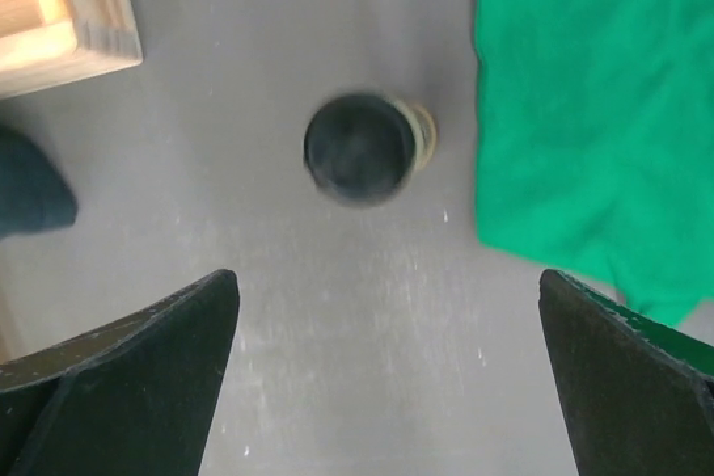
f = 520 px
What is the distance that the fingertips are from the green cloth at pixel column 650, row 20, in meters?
Around 0.180 meters.
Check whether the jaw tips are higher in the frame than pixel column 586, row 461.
Yes.
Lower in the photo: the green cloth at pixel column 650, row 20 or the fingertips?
The fingertips.
